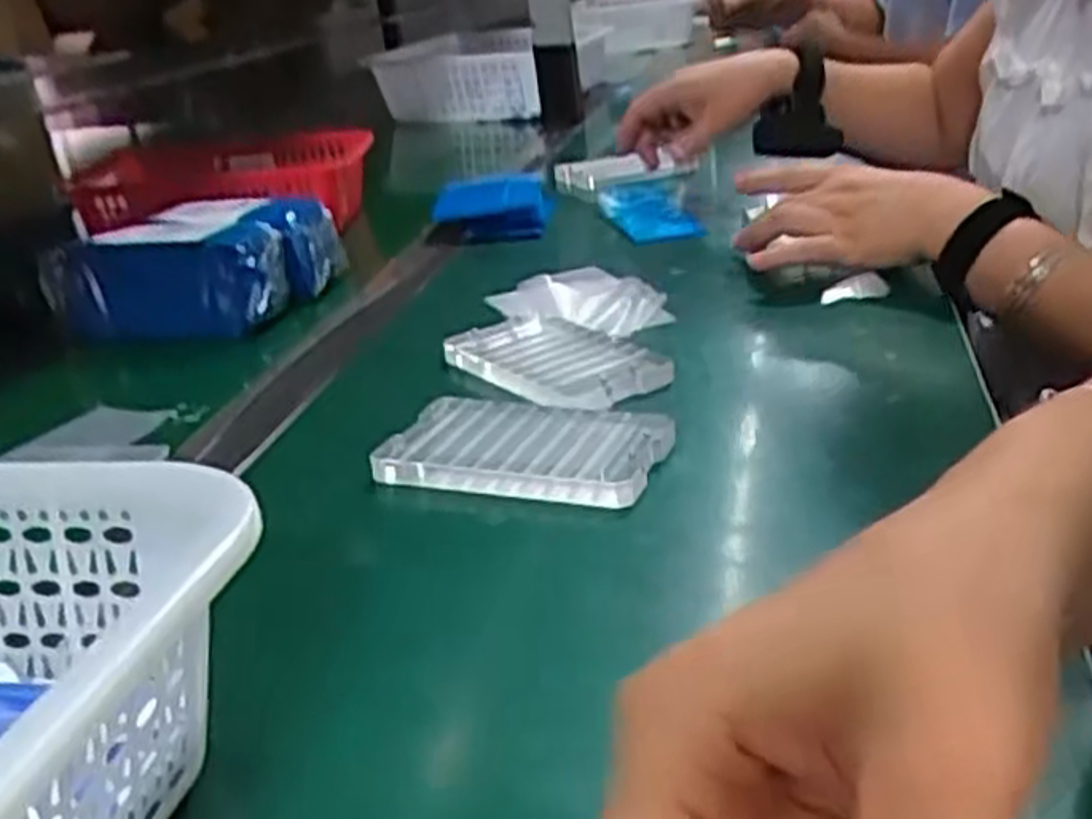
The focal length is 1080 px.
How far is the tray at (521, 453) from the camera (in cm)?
49.6
